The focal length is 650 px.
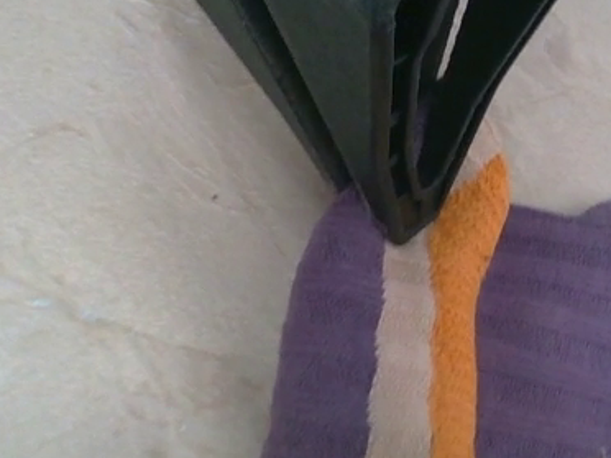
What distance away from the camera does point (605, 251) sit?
0.537ft

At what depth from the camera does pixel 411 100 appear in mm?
98

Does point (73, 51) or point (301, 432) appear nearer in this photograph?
point (301, 432)

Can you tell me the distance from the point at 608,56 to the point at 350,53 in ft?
0.60

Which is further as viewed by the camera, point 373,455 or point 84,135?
point 84,135

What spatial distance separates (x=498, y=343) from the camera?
153 mm

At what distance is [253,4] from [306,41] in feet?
0.04

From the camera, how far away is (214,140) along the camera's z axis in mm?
167

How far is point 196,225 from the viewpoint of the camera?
155mm

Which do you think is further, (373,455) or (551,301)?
(551,301)

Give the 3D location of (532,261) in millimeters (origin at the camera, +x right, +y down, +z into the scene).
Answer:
(58, 8, 162)

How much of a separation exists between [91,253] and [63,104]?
0.128 ft

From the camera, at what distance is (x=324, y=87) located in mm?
98

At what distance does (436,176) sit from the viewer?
132 mm

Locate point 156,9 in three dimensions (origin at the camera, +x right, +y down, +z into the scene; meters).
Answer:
(-0.039, -0.058, 0.179)

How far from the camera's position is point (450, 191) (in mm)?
147

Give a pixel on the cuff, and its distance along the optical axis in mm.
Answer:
(431,355), 127 mm

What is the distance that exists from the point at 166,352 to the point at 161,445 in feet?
0.07
